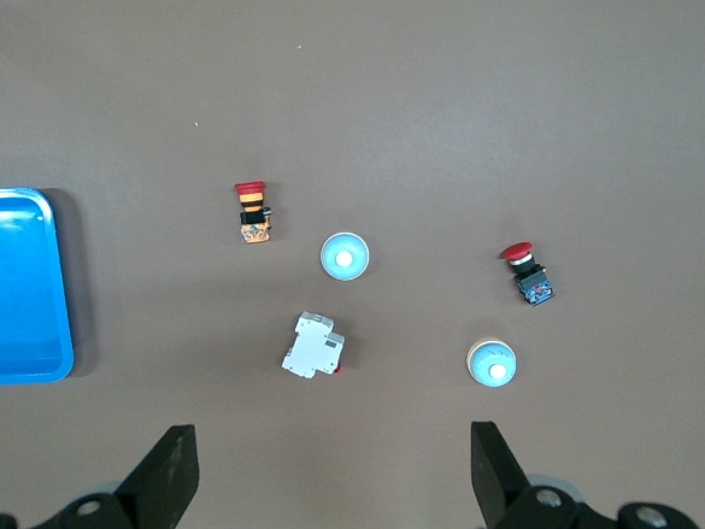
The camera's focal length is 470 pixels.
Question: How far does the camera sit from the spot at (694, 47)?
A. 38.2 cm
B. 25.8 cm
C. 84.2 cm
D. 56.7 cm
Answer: D. 56.7 cm

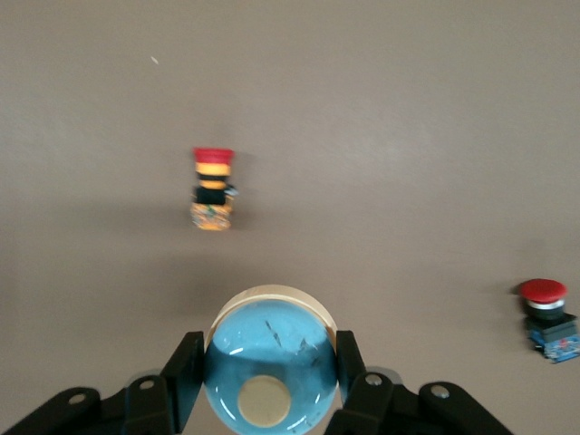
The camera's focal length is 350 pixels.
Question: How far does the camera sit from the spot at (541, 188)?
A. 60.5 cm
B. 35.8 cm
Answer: B. 35.8 cm

